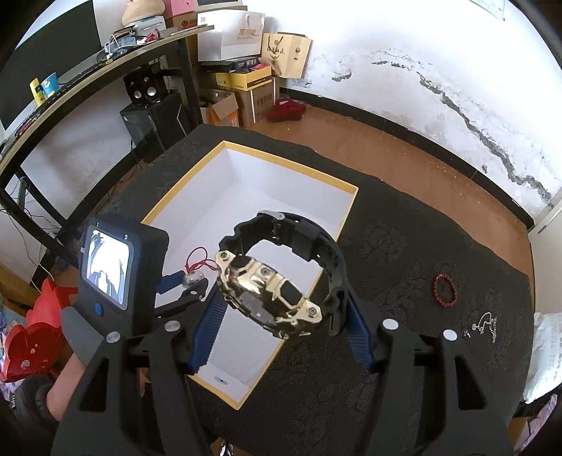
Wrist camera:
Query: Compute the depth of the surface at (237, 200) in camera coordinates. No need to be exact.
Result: 16in
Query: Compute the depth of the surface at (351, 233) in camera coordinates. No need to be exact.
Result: 15in
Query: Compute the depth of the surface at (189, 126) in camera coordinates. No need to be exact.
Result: 40in
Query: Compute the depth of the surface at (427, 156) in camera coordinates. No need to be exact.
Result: 48in
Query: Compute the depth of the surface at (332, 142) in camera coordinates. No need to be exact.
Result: 49in
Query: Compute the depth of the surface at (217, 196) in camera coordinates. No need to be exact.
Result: 16in
